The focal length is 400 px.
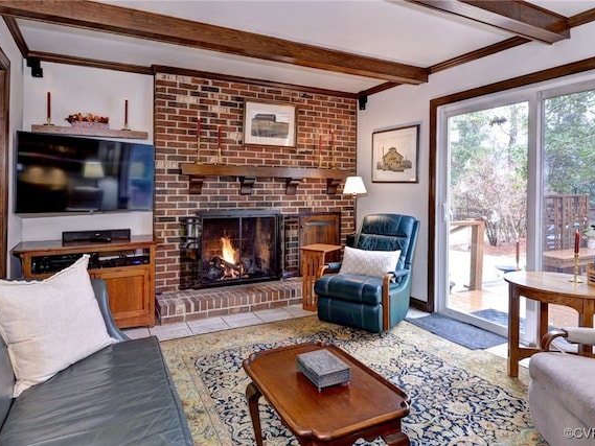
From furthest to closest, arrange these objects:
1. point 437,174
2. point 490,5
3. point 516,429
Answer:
point 437,174 → point 490,5 → point 516,429

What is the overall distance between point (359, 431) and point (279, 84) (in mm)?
3879

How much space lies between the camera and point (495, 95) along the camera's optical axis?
11.2 feet

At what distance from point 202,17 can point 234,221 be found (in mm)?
2107

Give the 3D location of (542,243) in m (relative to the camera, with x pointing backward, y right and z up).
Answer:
(-3.14, 1.92, -0.16)

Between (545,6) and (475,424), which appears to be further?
(545,6)

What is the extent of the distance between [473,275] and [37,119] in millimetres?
4244

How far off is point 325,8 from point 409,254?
2.22 meters

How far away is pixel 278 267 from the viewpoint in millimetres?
4600

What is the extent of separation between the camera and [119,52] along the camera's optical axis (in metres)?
3.52

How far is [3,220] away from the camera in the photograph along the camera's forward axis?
282cm

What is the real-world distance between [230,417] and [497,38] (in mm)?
3391

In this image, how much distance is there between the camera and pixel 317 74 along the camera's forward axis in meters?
4.18

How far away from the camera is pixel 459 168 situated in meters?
3.80

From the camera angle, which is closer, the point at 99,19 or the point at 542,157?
the point at 99,19

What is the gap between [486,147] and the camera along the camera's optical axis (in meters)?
3.55

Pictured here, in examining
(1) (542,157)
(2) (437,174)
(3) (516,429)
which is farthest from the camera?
(2) (437,174)

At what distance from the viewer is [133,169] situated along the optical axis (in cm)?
371

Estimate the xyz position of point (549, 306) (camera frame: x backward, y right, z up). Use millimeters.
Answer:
(-3050, 1919, -637)

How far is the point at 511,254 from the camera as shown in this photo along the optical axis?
338 centimetres

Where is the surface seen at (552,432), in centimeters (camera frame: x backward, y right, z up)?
(-179, 114, -94)

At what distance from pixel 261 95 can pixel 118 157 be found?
1.69 meters

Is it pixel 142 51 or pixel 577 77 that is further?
pixel 142 51
